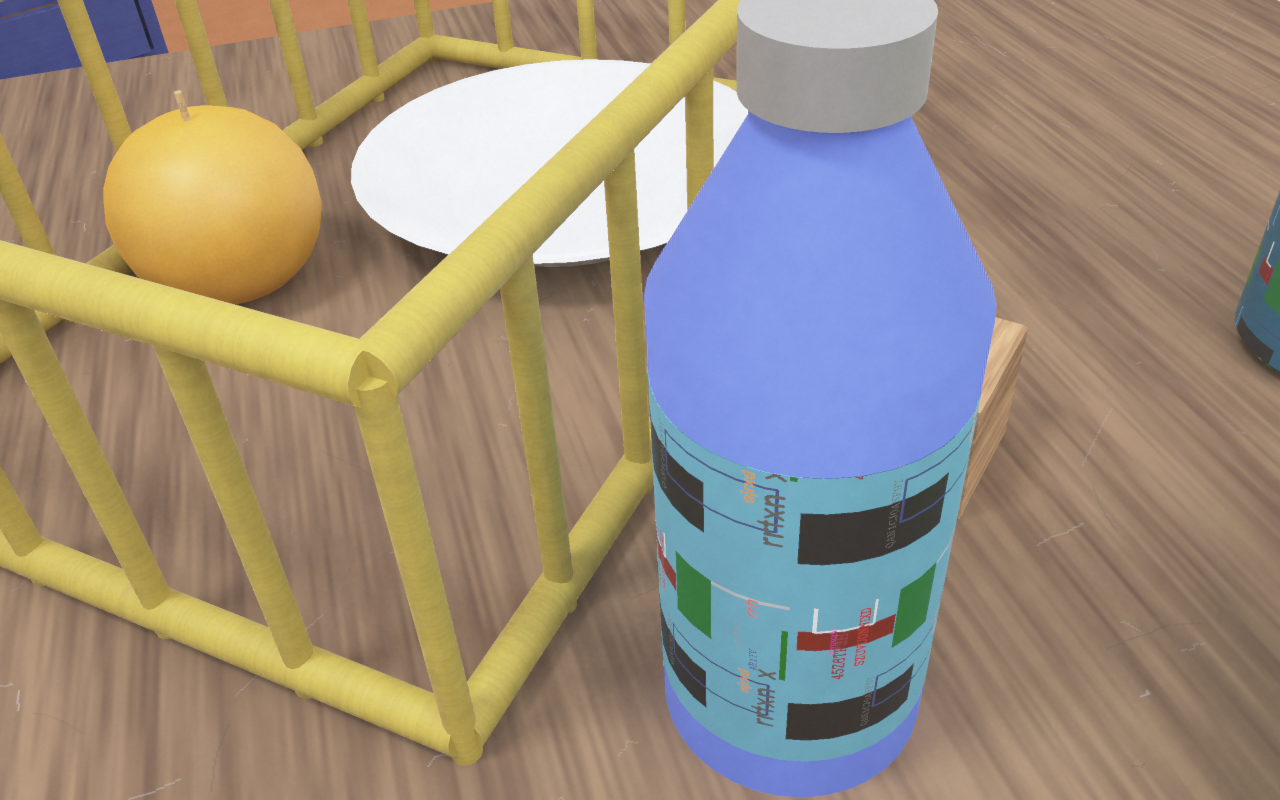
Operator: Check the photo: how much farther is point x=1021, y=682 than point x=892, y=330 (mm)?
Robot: 99 mm
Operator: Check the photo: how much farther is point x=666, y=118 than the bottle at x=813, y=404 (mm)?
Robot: 314 mm
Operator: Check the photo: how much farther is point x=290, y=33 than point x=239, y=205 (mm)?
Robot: 104 mm
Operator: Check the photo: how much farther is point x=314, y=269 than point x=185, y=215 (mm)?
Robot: 63 mm
